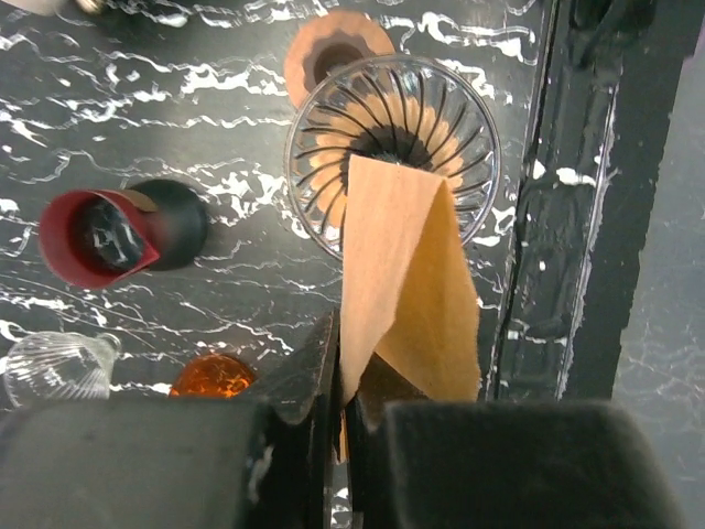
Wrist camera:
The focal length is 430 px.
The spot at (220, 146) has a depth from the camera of 41.8 cm.
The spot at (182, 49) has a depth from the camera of 40.2 cm.
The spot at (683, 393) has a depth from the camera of 44.8 cm.
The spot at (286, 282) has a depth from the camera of 44.0 cm.
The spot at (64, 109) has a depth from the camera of 41.6 cm.
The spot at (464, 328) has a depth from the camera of 10.5 cm.
